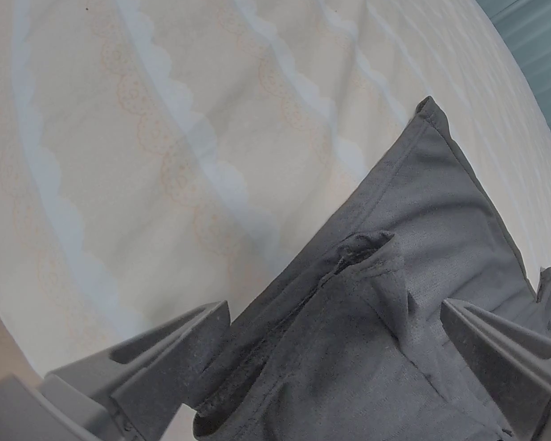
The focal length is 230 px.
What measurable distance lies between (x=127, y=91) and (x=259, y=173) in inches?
3.35

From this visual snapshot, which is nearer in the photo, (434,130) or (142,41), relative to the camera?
(142,41)

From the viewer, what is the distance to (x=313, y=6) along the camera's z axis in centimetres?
14.8

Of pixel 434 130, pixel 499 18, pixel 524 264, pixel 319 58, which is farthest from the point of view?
pixel 499 18

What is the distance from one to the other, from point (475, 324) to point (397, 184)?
0.116 meters

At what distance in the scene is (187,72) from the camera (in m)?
0.116

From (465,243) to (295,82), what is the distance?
0.661ft

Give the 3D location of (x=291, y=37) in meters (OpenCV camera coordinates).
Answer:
(0.005, -0.132, 0.138)

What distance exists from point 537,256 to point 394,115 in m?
0.407

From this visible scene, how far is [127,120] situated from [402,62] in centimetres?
23.7

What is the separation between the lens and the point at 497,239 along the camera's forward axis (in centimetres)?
18.7

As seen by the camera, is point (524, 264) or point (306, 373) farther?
point (524, 264)

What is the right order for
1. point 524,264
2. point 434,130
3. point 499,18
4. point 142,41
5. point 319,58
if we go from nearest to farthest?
point 142,41
point 319,58
point 434,130
point 524,264
point 499,18

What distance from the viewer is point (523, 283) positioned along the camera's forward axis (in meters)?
0.203

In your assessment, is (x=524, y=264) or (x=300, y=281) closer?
(x=300, y=281)

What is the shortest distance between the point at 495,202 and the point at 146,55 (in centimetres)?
36.3

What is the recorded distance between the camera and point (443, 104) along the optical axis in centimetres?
18.8

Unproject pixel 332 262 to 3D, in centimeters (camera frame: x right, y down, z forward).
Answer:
(3.1, 2.4, 12.6)

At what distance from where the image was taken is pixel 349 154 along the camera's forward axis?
14.1cm

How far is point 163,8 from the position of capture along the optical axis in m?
0.111

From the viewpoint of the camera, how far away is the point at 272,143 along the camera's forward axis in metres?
0.127

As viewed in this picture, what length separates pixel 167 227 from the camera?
0.353 feet

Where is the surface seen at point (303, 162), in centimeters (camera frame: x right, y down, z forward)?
(1.5, -3.3, 13.1)
